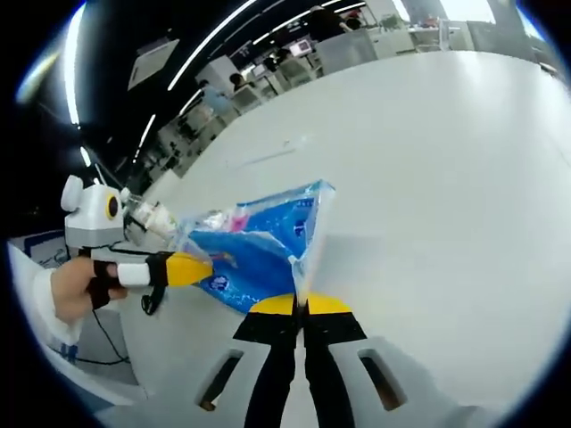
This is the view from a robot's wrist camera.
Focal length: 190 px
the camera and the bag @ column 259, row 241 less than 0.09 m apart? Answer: No
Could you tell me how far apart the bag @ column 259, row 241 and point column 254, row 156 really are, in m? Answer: About 0.32 m
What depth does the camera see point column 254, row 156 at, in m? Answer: About 0.41 m
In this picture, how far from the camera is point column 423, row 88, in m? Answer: About 0.25 m
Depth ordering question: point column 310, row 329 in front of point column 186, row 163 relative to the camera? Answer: Yes
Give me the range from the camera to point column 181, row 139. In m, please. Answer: About 4.49 m
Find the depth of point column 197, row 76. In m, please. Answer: About 3.90 m
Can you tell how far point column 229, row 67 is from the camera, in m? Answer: About 4.12 m
